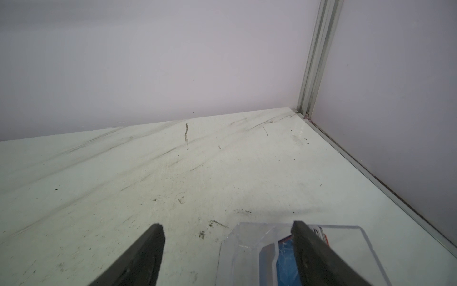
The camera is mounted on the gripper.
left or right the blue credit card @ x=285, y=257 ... Right.
